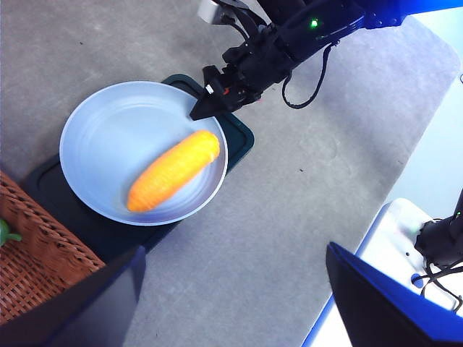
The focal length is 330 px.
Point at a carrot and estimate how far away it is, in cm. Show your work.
Pixel: (177, 166)
Opposite edges: (127, 208), (214, 135)
Span in pixels = √((214 − 127)² + (208 − 135)²) = 114 px
Actual span ≈ 14.5 cm
Depth = focal length × actual span / span in pixels = 330 × 14.5 / 114 = 42.0 cm
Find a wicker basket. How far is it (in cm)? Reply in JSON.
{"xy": [40, 265], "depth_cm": 34.7}
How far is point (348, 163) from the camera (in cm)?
52.6
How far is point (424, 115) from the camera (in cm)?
61.9
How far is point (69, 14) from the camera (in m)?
0.508
